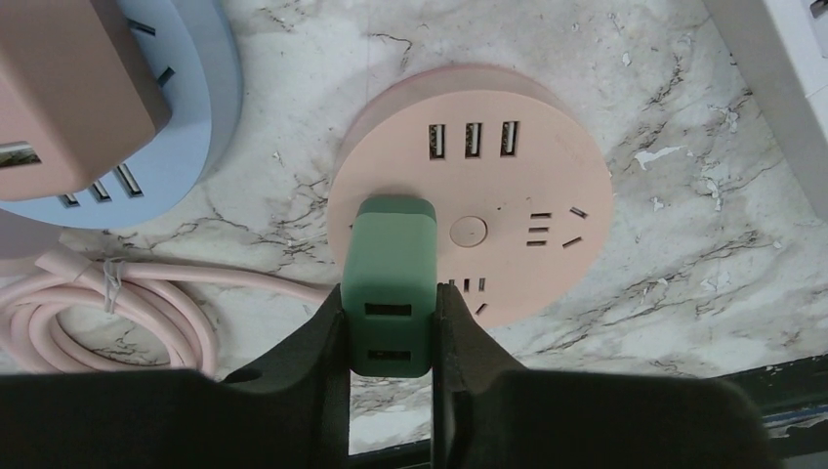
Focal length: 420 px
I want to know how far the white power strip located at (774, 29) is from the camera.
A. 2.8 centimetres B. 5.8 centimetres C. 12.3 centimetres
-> C
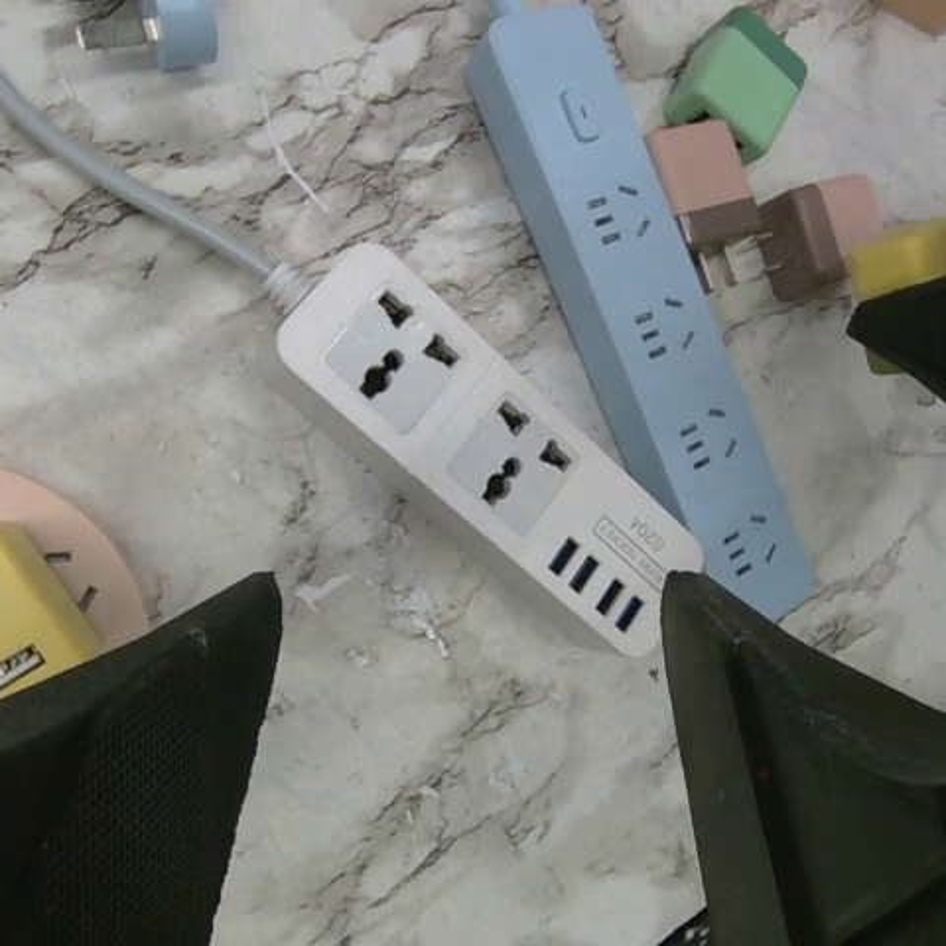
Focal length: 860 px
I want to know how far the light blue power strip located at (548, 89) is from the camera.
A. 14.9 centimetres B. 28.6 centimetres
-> B
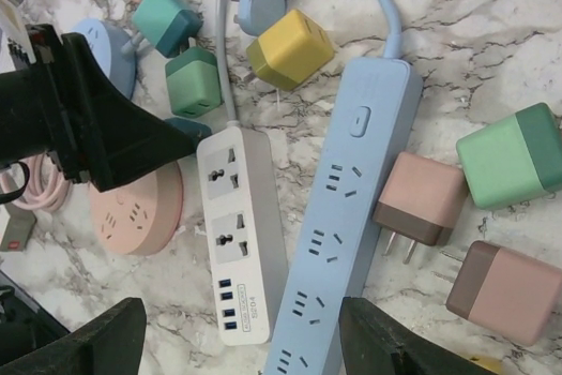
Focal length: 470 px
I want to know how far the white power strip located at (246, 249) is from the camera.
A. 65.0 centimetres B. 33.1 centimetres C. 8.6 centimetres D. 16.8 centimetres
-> B
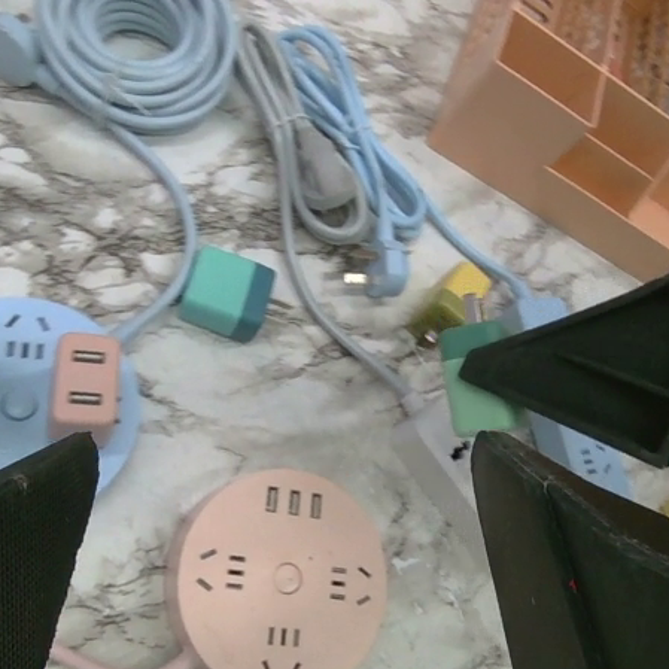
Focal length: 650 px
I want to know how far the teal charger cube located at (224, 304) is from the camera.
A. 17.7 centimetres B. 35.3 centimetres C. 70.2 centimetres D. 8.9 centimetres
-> B
